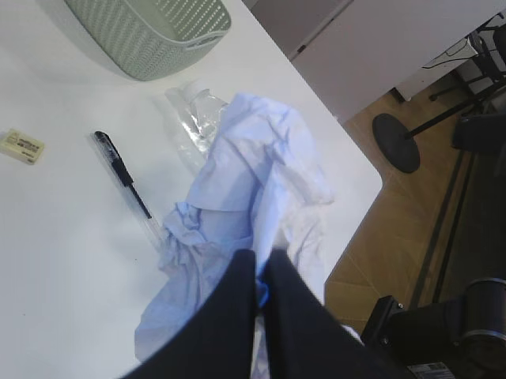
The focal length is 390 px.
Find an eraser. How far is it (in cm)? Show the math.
Position in the image: (18, 145)
Opposite edges: (15, 158), (25, 135)
Span in pixels = sqrt((25 - 15)^2 + (158 - 135)^2) = 25 px
Actual span: about 2.3 cm
Depth = focal length * actual span / span in pixels = 390 * 2.3 / 25 = 35.9 cm
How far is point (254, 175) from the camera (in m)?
0.138
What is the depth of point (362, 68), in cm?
161.6
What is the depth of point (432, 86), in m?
3.205
